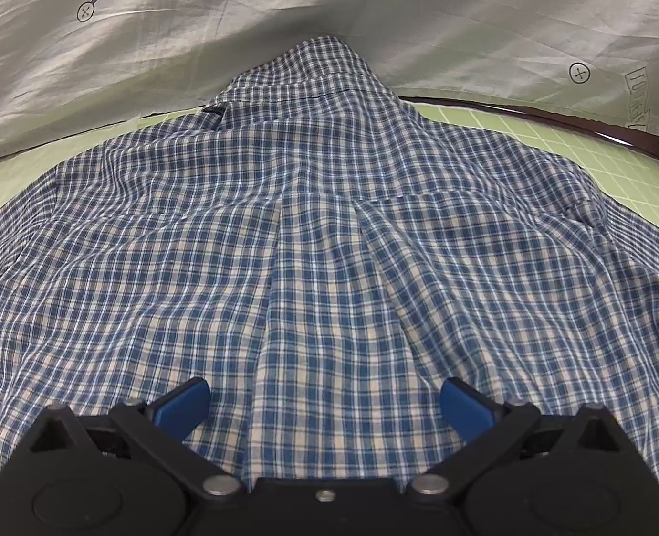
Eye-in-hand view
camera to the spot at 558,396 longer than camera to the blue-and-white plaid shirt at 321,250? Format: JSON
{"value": false}
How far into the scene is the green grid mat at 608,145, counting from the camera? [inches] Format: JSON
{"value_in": 13.7}
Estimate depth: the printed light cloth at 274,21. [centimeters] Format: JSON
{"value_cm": 28.7}
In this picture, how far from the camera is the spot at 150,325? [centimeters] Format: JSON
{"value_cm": 15.8}
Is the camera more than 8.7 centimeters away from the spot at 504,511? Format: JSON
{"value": false}
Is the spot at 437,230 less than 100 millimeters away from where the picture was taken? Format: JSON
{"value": false}
